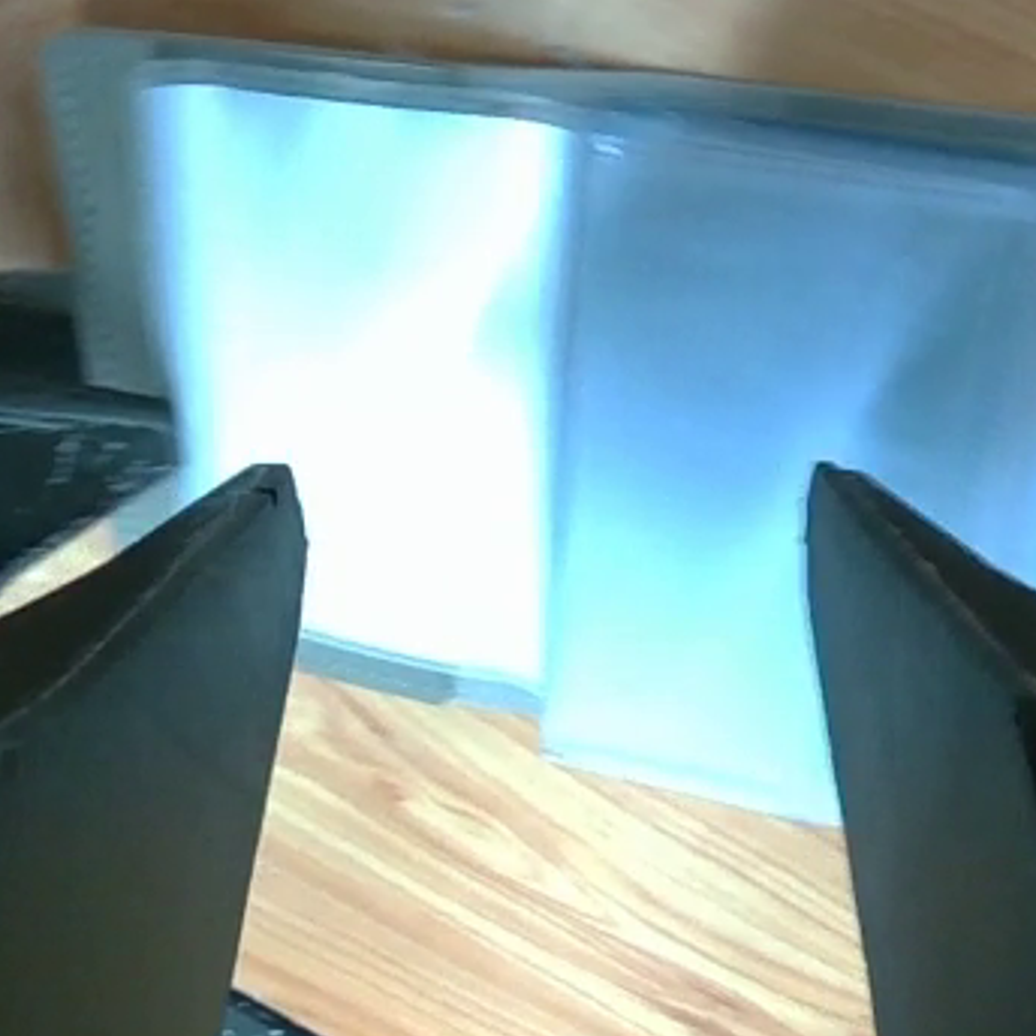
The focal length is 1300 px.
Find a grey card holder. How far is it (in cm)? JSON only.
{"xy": [549, 299], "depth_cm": 16.9}
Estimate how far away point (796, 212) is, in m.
0.15
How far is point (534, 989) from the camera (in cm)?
24.1
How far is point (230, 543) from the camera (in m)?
0.12
